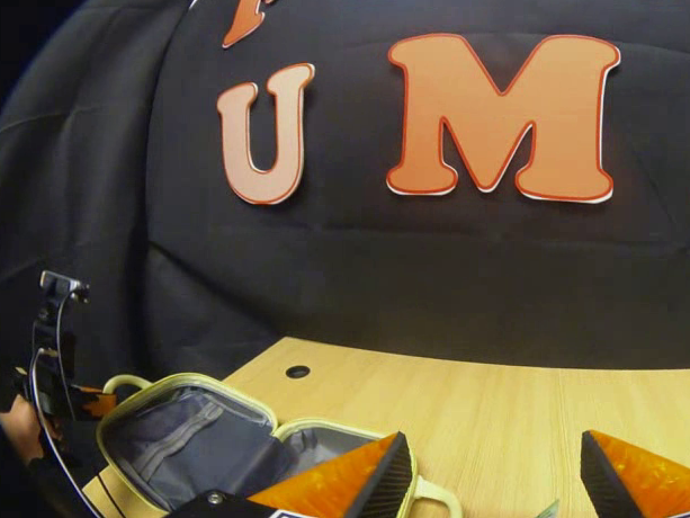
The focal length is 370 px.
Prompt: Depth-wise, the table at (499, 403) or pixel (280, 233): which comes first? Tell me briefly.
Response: I'd say the table at (499, 403).

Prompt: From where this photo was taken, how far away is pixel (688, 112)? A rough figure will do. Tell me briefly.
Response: 0.29 m, roughly.

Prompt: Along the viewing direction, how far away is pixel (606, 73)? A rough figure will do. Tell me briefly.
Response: Looks like 0.34 m.

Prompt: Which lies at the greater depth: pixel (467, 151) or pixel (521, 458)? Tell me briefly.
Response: Pixel (467, 151) sits farther back.

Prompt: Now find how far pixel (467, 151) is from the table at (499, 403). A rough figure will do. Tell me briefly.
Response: It's about 0.46 m.

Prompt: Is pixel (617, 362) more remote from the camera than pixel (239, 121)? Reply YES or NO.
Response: NO.

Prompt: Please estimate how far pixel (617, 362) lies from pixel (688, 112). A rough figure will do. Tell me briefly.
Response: It's about 0.51 m.

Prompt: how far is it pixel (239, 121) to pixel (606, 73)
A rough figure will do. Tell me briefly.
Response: I get 0.67 m.

